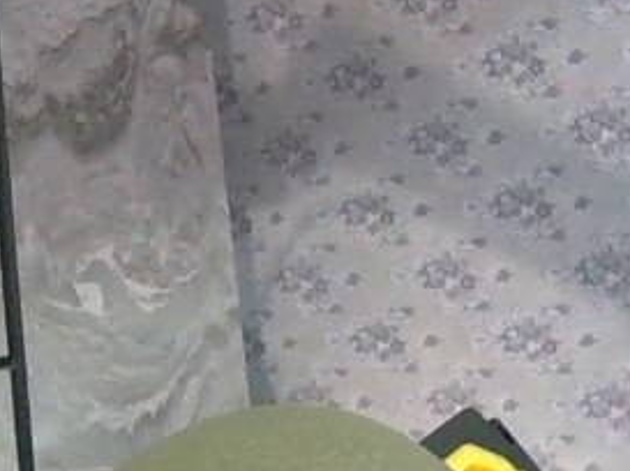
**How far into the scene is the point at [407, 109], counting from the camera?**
76.7cm

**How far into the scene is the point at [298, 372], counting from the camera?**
84.1cm

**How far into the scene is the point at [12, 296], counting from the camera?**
26.7cm

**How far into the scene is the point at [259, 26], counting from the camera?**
78.5cm

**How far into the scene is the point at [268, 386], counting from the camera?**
85.1cm

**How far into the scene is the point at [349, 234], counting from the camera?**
80.1cm

